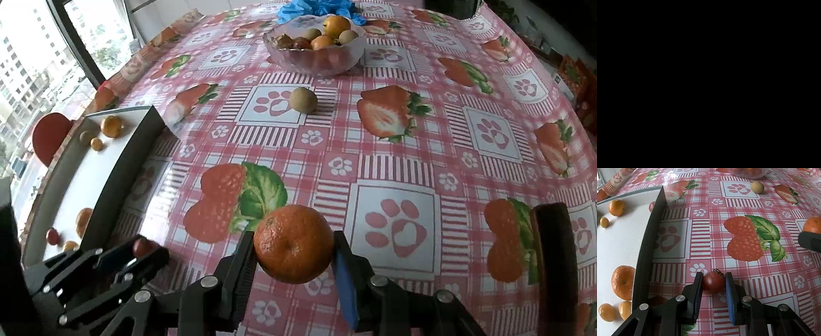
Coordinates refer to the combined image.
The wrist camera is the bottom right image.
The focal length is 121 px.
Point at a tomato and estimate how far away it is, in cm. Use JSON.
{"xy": [713, 282], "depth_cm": 10.5}
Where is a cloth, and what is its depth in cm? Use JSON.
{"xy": [752, 205], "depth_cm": 19.8}
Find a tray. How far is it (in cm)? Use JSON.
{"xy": [648, 236], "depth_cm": 12.9}
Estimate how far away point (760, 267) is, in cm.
13.5
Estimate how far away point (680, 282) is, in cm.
12.5
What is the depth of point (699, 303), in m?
0.086
